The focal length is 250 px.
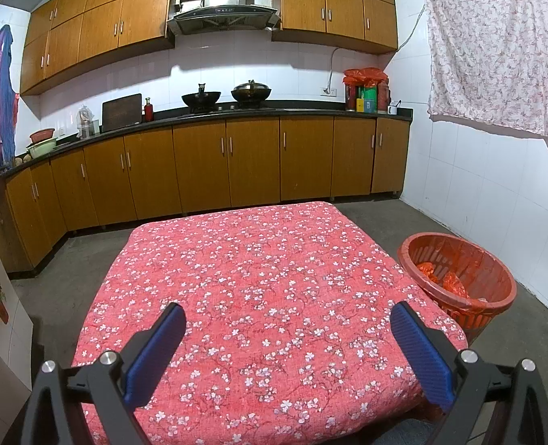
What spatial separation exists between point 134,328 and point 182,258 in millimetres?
187

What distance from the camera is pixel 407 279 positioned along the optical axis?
0.370m

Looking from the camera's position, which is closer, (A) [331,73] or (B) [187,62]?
(B) [187,62]

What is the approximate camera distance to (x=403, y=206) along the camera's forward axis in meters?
2.004

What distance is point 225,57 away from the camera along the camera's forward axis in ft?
6.074

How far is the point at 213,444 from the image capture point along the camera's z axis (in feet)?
0.519

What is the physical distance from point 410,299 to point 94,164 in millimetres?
2028

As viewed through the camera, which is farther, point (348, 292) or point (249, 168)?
point (249, 168)

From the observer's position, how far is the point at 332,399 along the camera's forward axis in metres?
0.201

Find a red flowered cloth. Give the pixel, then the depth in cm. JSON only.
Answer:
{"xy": [258, 296], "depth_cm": 35.7}

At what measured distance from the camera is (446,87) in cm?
129.3

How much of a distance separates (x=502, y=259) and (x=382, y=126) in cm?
138.6

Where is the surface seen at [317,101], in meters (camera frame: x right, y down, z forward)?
(0.397, -1.167, 2.168)

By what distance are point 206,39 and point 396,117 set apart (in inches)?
71.19

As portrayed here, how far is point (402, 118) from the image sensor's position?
5.930 ft

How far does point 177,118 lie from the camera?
158.3cm

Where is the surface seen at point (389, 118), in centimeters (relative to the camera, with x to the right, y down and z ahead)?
(95.4, -89.1, 179.3)

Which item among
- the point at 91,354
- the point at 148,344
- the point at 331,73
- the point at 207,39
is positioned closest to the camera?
the point at 148,344
